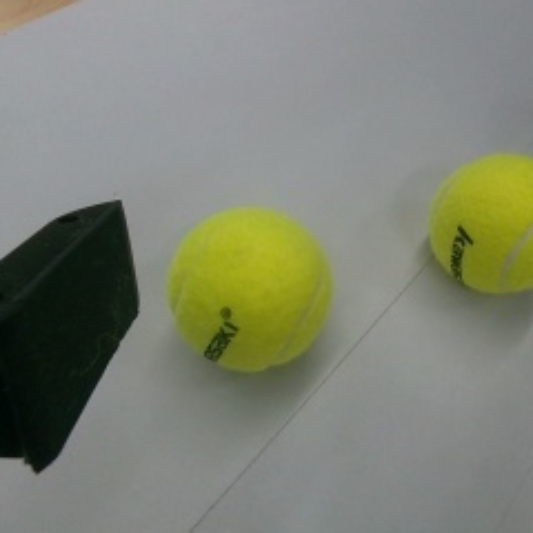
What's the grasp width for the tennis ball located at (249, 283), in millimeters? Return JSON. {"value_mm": 61}
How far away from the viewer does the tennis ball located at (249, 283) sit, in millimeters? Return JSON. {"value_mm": 168}
